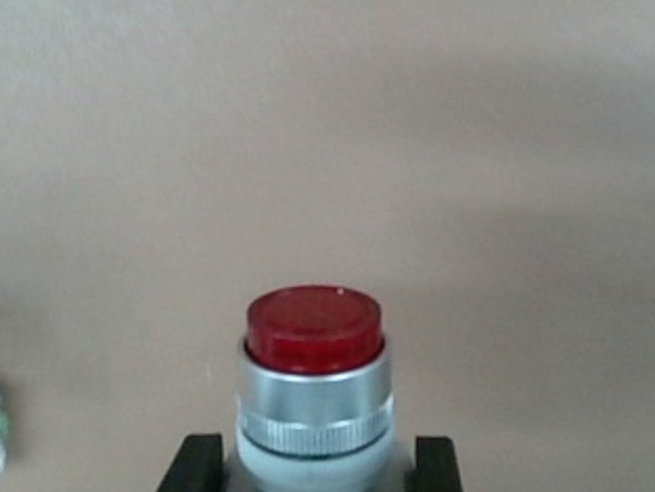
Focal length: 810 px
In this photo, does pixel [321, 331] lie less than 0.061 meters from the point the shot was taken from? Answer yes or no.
No.
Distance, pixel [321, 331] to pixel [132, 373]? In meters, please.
About 0.204 meters.
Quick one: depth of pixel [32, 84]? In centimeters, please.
About 29.4 centimeters.
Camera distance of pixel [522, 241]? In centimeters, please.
About 30.8 centimeters.
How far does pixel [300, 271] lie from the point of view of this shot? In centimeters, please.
About 31.1 centimeters.
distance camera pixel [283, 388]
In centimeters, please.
About 13.3 centimeters.
